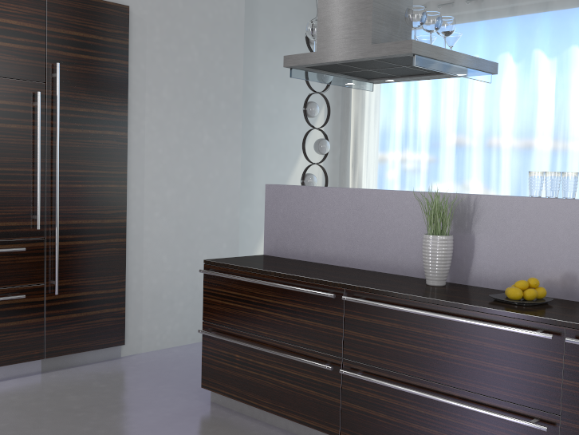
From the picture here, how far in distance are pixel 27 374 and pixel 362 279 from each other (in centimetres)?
250

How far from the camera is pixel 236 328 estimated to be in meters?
3.97

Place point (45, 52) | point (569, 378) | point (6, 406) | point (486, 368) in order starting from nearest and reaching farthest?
point (569, 378) → point (486, 368) → point (6, 406) → point (45, 52)

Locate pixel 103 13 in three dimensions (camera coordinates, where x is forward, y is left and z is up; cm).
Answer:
(487, 126, 138)

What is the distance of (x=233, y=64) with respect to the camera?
5.77 m

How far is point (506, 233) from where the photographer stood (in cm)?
328

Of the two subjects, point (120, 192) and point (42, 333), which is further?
point (120, 192)

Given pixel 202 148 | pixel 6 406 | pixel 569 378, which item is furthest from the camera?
pixel 202 148

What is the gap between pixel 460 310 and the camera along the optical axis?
2.93 m

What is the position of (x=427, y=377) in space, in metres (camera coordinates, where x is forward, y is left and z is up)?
(3.05, -0.60, -0.70)

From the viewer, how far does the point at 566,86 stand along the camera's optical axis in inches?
238

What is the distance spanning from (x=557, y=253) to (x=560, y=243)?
46mm

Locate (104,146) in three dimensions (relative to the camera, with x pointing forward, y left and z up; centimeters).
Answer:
(494, 127, 49)

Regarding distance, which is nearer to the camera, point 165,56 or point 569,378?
point 569,378

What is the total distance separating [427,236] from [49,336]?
273cm

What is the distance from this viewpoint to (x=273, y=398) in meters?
3.76

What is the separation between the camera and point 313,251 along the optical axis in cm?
418

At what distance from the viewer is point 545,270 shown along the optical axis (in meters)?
3.15

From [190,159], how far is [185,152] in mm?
71

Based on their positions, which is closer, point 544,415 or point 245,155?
point 544,415

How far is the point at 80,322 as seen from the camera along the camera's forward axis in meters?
4.90

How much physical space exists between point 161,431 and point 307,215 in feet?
4.76

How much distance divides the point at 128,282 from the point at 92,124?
117 centimetres
